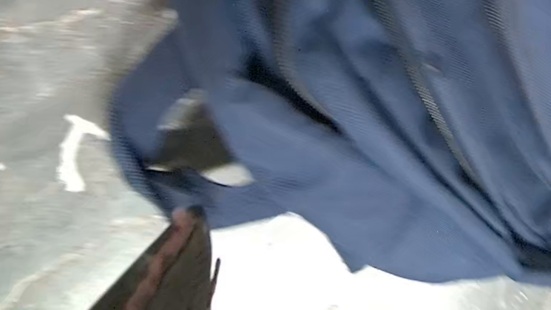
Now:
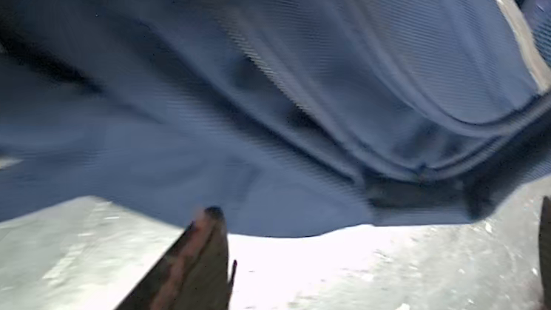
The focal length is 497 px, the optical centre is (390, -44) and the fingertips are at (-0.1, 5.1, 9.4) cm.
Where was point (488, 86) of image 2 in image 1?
out of view
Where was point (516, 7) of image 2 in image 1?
out of view
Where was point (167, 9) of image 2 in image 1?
[382, 72]
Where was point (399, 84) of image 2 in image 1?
[550, 158]
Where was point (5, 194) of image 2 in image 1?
[232, 206]
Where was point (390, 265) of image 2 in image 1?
out of view
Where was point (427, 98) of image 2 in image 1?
out of view
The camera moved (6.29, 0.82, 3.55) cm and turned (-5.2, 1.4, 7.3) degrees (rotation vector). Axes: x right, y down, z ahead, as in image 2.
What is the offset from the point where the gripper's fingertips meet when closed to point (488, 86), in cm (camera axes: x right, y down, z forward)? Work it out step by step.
Same point in image 1: out of view, so can't triangulate
Estimated depth ≈ 19.1 cm
Right of the camera ≈ 3.8 cm
Down from the camera ≈ 4.7 cm
From the fingertips = (right, down, depth) − fingertips = (3.8, 4.7, 19.1) − (-0.1, 5.1, 9.4) = (3.9, -0.4, 9.7) cm
Would closing now pinch that exact spot? no
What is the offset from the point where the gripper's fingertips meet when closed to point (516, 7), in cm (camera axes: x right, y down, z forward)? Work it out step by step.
Same point in image 1: out of view, so can't triangulate
Estimated depth ≈ 19.1 cm
Right of the camera ≈ 4.9 cm
Down from the camera ≈ 1.8 cm
From the fingertips = (right, down, depth) − fingertips = (4.9, 1.8, 19.1) − (-0.1, 5.1, 9.4) = (5.0, -3.3, 9.7) cm
Would closing now pinch that exact spot? no
